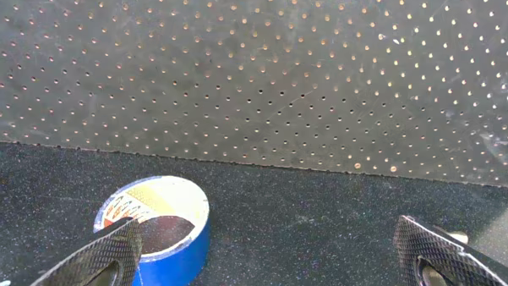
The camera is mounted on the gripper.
> If the robot grabbed at the view's centre and missed the pegboard at [367, 77], which way should the next attempt move, left or right?
right
> Would nudging the camera leftward bring the pegboard at [367, 77] closer to the middle of the view?
no
> If you swept your gaze across the photo from one side edge to the other, which edge, right or left, should you start from to reach the tape roll at [164, 201] as late as possible?
right
